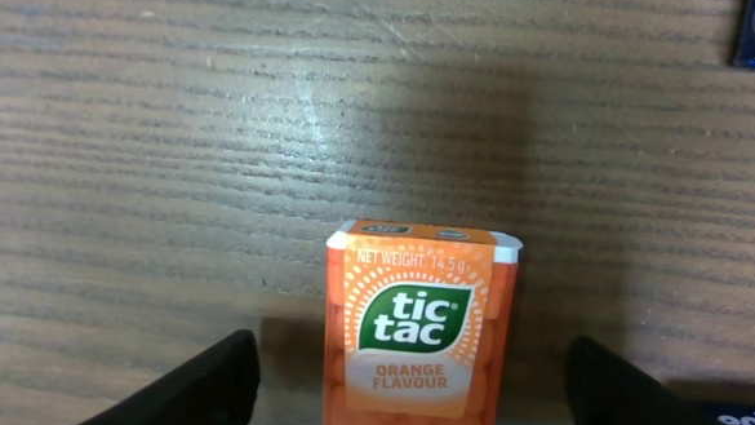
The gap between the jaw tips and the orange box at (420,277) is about 3 cm.
